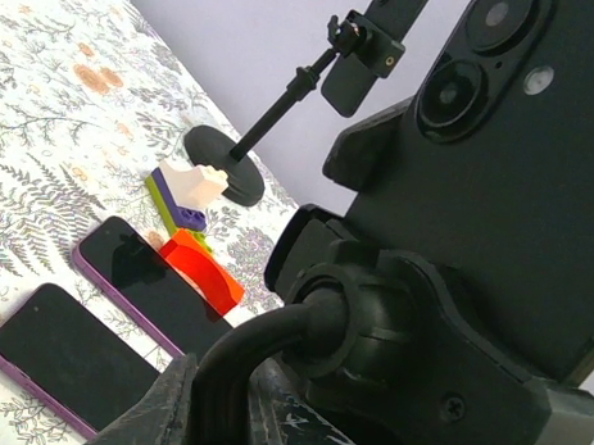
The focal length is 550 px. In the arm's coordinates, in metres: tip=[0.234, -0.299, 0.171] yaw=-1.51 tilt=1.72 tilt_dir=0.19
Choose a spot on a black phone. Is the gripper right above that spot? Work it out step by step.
Black phone: at (586, 134)
Where the gripper would land: (228, 370)
Gap right in the picture ≈ 0.004 m
Gap up in the picture ≈ -0.009 m (measured in the arm's xy plane; from this camera angle, the point appears above the landing spot)
Picture right, in the arm's axes = (cos(yaw), sin(yaw)) = (cos(-1.51), sin(-1.51)) = (0.061, -0.998)
Picture up, in the arm's axes = (-sin(yaw), cos(yaw)) = (0.998, 0.061)
Move = gap right * picture right + gap up * picture up = 0.004 * (0.061, -0.998) + (-0.009) * (0.998, 0.061) = (-0.009, -0.005) m
Target = tip + move = (0.234, -0.299) + (-0.009, -0.005) = (0.225, -0.304) m
Distance to move = sqrt((-0.009)^2 + (-0.005)^2) = 0.010 m
Lined up (within 0.02 m)? 0.010 < 0.02, so yes
